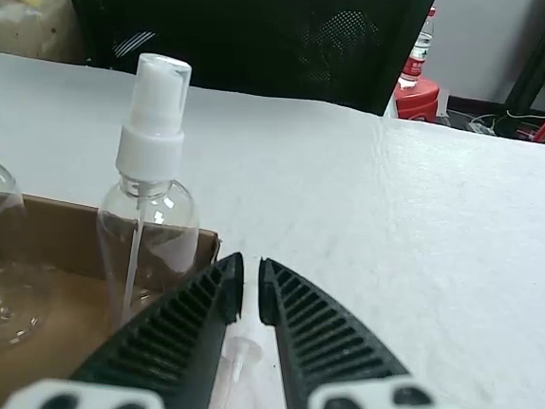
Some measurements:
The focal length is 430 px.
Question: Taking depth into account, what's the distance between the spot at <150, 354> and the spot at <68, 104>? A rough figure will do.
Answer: Somewhere around 35 cm.

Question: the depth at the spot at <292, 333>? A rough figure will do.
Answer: It's about 10 cm away.

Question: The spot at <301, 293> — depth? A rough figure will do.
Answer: 12 cm from the camera.

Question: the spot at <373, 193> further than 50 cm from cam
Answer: No.

